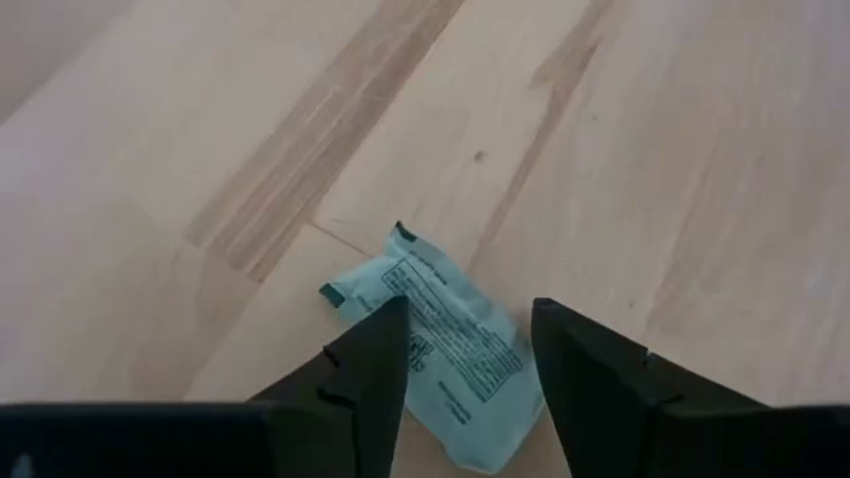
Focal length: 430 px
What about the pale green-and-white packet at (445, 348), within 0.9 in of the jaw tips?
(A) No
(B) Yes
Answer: (B)
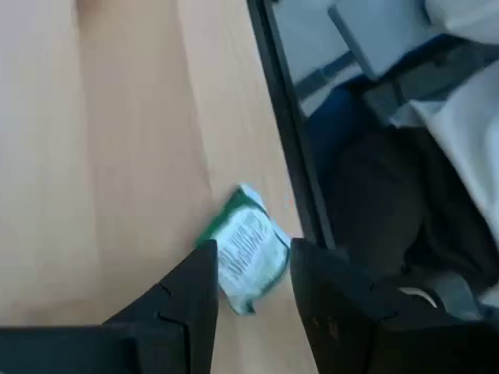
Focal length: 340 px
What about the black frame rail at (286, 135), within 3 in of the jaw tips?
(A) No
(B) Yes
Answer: (B)
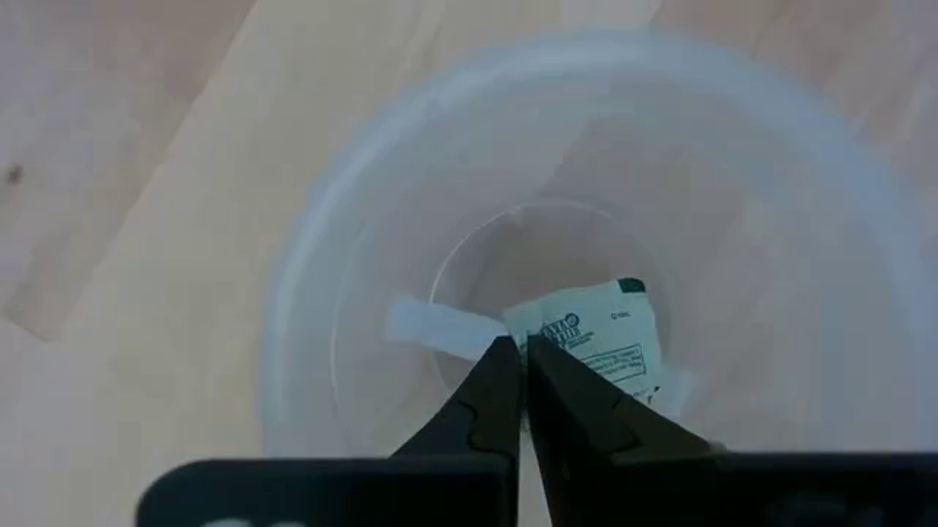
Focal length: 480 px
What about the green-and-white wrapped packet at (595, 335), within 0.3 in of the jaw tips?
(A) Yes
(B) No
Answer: (B)
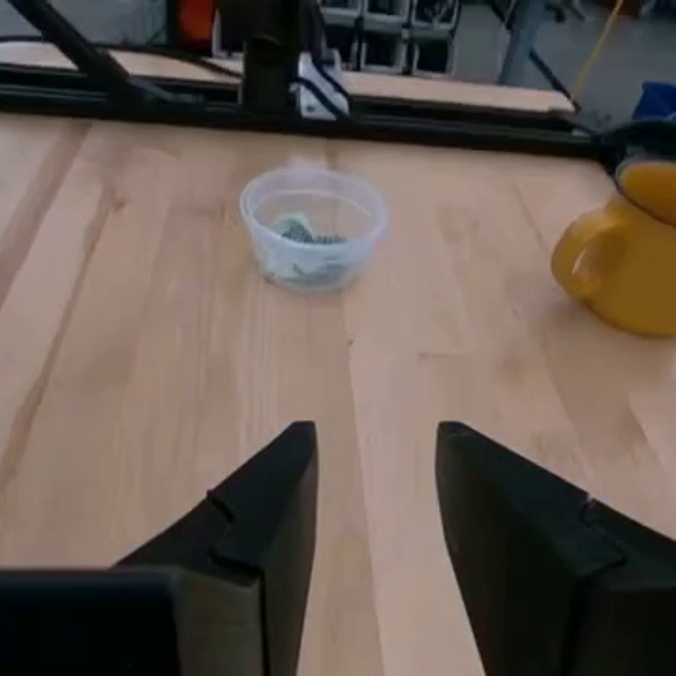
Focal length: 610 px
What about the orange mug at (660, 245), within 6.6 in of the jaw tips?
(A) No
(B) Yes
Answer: (A)
